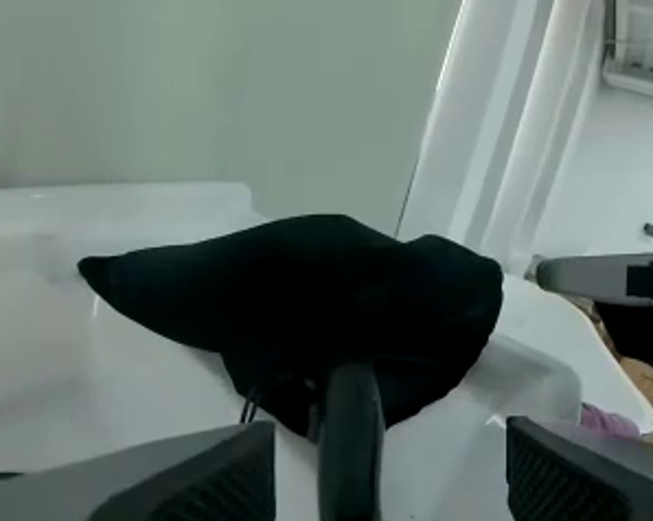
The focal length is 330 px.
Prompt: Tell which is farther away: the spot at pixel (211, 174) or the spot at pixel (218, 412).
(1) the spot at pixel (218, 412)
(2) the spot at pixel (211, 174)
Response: 2

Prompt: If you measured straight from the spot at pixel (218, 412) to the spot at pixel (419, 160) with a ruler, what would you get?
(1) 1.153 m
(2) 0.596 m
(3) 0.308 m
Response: 1

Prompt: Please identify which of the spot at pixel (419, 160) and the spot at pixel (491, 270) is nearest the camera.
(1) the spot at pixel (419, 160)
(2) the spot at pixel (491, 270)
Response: 2

